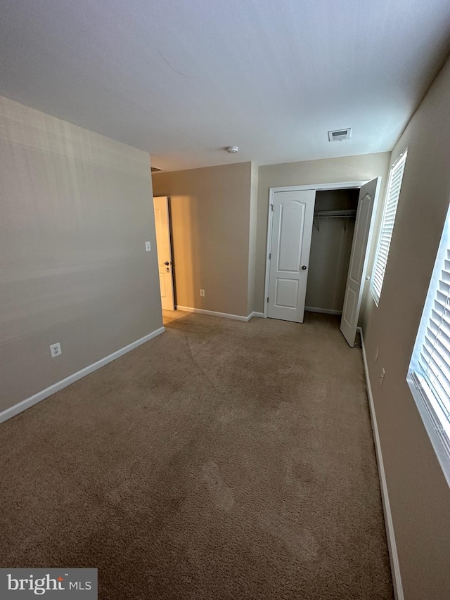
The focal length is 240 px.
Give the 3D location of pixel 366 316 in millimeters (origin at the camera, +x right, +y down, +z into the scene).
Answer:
(1889, 225, 3150)

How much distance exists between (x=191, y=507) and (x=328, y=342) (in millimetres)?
2599

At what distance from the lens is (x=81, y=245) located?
2389mm

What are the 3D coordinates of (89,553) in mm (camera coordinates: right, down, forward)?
(-649, 1213, 1133)

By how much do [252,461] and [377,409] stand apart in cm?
106

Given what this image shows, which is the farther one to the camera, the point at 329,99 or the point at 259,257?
the point at 259,257

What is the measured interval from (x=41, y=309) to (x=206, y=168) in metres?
2.98

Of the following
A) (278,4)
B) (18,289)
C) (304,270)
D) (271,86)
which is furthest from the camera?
(304,270)

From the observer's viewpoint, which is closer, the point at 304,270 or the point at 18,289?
the point at 18,289

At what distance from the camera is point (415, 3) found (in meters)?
1.05

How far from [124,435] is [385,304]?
2427mm

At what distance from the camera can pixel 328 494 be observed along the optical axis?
4.59 feet

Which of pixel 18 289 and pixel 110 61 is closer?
pixel 110 61

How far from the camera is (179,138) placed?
253 centimetres

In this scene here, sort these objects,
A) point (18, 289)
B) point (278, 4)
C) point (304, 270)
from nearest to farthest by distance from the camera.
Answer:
point (278, 4)
point (18, 289)
point (304, 270)

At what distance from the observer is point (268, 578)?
1056 millimetres

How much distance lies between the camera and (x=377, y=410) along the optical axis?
1822 millimetres

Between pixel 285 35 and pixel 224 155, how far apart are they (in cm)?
199

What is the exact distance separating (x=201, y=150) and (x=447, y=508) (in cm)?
346

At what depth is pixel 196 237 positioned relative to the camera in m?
4.07

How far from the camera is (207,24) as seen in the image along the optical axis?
1.15 m

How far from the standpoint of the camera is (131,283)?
303 centimetres

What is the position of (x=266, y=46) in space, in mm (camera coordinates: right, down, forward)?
(230, -1389, 1297)
